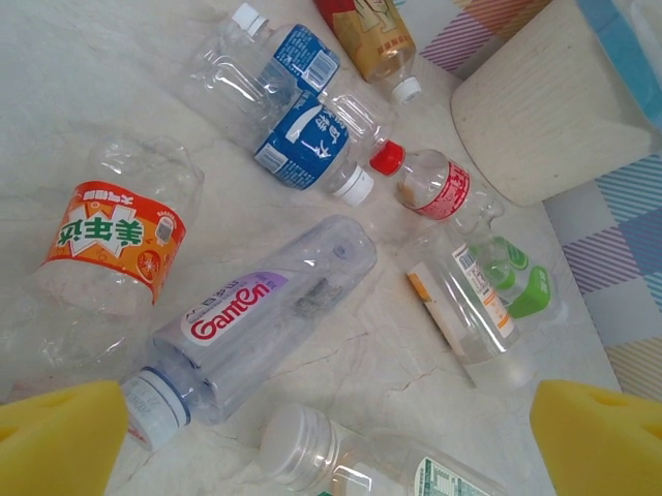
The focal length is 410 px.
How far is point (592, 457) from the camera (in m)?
0.074
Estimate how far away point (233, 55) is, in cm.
27.1
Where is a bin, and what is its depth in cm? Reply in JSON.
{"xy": [543, 103], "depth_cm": 49.3}
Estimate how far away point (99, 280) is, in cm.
16.1
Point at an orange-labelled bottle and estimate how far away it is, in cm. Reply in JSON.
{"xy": [114, 238], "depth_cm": 17.1}
